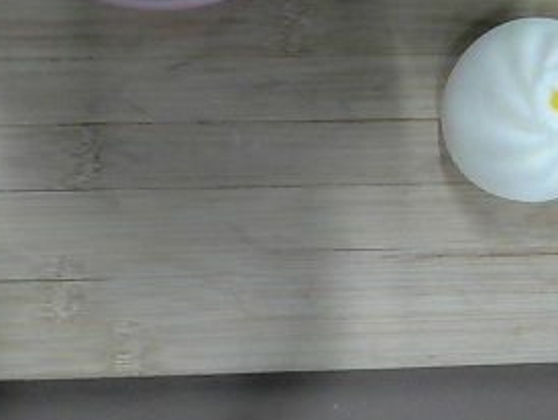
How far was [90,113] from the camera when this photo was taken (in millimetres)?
320

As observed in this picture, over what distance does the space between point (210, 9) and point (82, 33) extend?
4.4 cm

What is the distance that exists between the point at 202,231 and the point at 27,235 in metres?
0.06

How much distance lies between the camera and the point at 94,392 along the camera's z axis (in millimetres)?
329

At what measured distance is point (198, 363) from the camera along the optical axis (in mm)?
318

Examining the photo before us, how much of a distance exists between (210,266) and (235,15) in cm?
8.6

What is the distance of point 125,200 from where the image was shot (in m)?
0.32

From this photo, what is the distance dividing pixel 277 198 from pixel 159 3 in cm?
8.6

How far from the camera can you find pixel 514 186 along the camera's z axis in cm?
31.1

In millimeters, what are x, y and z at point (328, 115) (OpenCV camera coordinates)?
(17, -32, 327)

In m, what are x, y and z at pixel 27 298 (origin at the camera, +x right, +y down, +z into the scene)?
(-0.085, 0.030, 0.314)

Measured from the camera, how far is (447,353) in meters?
0.33

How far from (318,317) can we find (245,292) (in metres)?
0.03

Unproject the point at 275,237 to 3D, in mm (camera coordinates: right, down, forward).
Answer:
(-1, 10, 323)

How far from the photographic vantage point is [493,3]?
33.5 cm

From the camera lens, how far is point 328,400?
336 millimetres

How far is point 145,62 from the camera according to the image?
323 millimetres

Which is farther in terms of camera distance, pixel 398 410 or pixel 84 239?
pixel 398 410

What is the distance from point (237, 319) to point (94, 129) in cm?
8.1
